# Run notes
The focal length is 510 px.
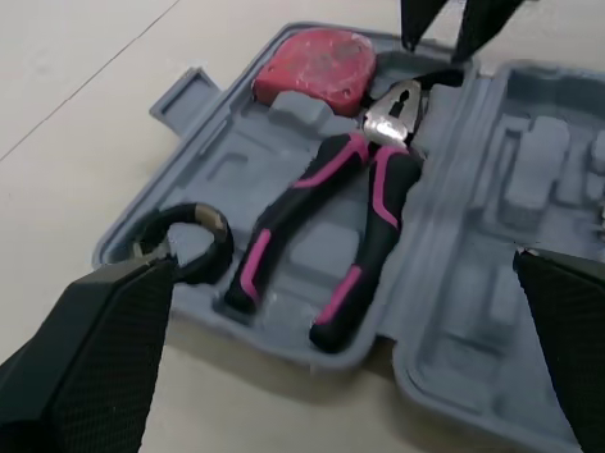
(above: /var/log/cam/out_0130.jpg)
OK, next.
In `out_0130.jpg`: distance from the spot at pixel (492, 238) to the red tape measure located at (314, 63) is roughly 14 cm
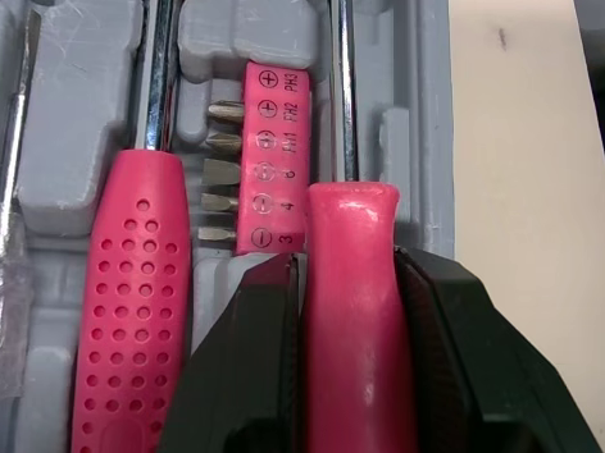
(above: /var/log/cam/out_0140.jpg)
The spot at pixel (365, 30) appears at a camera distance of 13 cm.
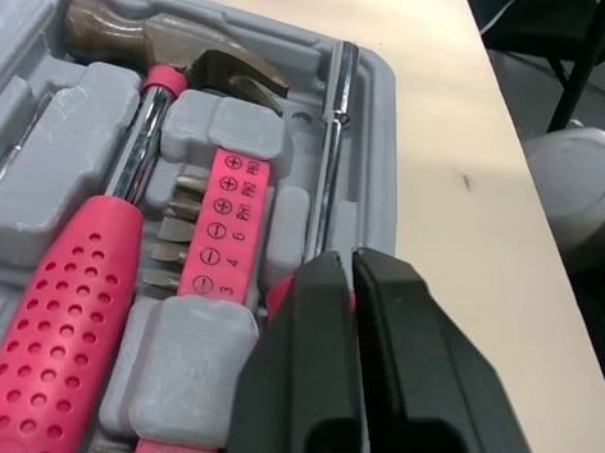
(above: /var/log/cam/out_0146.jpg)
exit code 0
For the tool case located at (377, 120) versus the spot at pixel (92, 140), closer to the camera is the spot at pixel (92, 140).
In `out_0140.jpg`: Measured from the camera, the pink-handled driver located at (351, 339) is 8 cm away.
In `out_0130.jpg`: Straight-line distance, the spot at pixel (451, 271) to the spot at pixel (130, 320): 14 cm.
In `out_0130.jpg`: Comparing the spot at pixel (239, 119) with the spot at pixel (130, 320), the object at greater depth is the spot at pixel (239, 119).
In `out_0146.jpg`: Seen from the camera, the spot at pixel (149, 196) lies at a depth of 13 cm.
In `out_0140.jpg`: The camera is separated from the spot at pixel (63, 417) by 10 cm.
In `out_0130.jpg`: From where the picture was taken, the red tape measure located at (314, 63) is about 28 cm away.
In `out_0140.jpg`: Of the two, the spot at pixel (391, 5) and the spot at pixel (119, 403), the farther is the spot at pixel (391, 5).
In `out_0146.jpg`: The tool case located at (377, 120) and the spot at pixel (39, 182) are 9 cm apart.
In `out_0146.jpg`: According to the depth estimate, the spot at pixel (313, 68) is 18 cm from the camera.
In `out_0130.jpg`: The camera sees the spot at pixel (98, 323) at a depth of 7 cm.
